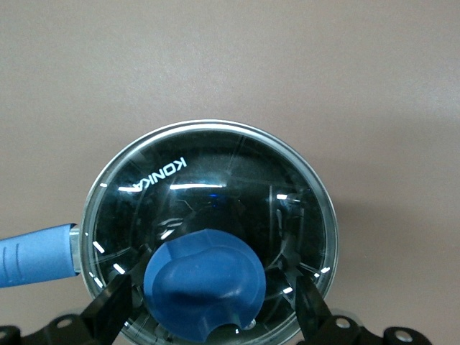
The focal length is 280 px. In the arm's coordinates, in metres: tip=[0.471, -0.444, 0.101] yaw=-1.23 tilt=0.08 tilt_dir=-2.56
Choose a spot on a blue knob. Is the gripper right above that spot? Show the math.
Blue knob: pixel (205, 277)
Going straight down, the gripper lands at: (214, 280)
Offset right in the picture: about -0.003 m
Offset up in the picture: about 0.017 m
Picture right, in the arm's axes = (cos(yaw), sin(yaw)) = (cos(-1.23), sin(-1.23)) = (0.334, -0.942)
Picture up, in the arm's axes = (-sin(yaw), cos(yaw)) = (0.942, 0.334)
Move = offset right * picture right + offset up * picture up = -0.003 * (0.334, -0.942) + 0.017 * (0.942, 0.334) = (0.015, 0.009) m
New position = tip + move = (0.471, -0.444) + (0.015, 0.009) = (0.486, -0.435) m
Distance to move = sqrt(0.015^2 + 0.009^2) = 0.017 m
Lined up (within 0.02 m)? 0.017 < 0.02, so yes
